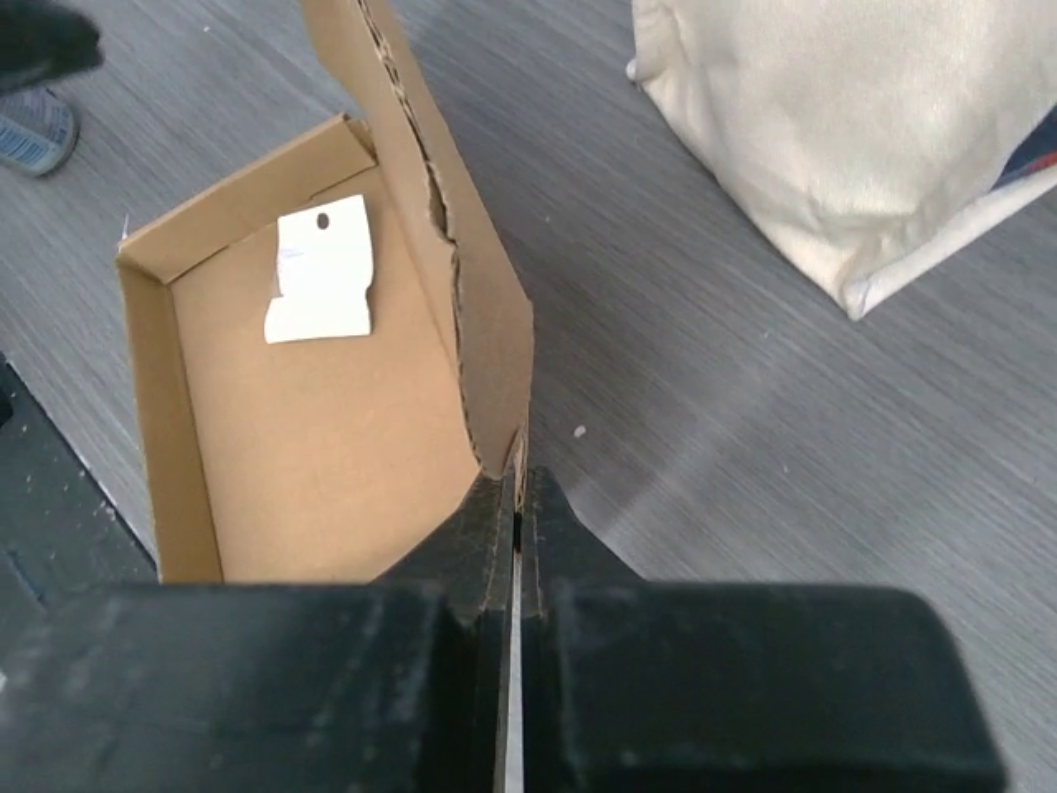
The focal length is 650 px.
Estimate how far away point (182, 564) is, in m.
0.273
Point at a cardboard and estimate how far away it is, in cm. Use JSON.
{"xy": [306, 461], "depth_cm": 28.7}
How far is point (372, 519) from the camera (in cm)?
27.3
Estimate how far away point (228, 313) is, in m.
0.315
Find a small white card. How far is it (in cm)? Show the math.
Position in the image: (324, 263)
Opposite edges: (318, 207), (318, 337)
Apparent span = 337 - 207 = 130 px
Physical span ≈ 6.3 cm
Depth = focal length * physical span / apparent span = 650 * 6.3 / 130 = 31.5 cm
